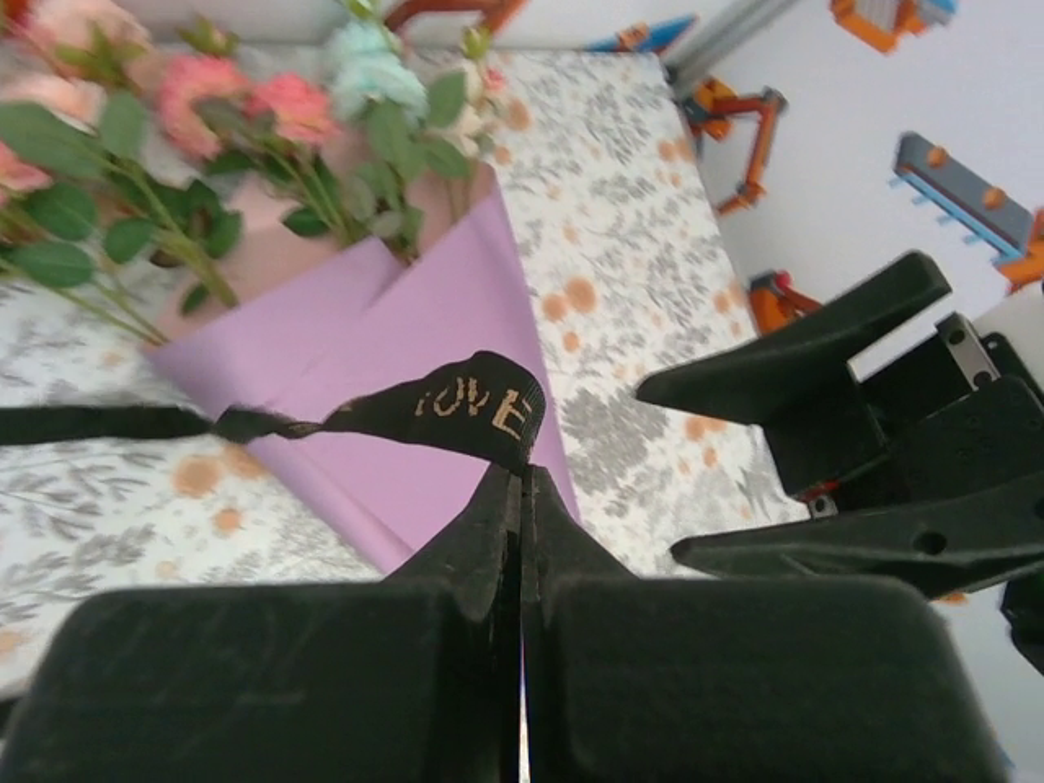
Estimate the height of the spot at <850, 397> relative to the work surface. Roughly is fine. 14 inches
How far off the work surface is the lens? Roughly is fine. 20 inches
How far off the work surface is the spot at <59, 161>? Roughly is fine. 2 inches
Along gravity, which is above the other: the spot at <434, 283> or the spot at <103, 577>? the spot at <434, 283>
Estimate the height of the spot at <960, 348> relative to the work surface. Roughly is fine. 16 inches
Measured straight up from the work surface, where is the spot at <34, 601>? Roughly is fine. 0 inches
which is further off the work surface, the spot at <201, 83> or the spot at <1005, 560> the spot at <1005, 560>
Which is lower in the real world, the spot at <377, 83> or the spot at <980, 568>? the spot at <377, 83>
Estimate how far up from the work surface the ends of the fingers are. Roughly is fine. 15 inches
